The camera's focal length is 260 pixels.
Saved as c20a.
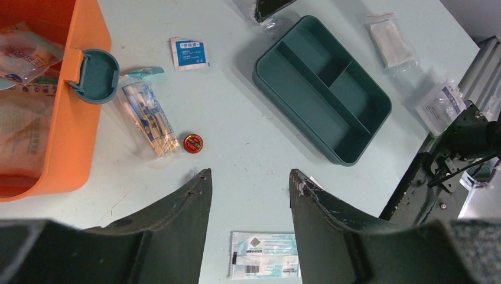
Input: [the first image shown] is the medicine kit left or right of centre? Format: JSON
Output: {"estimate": "left"}
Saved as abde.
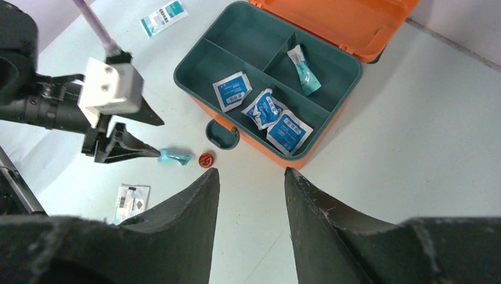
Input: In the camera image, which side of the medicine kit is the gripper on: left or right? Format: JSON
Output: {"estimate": "left"}
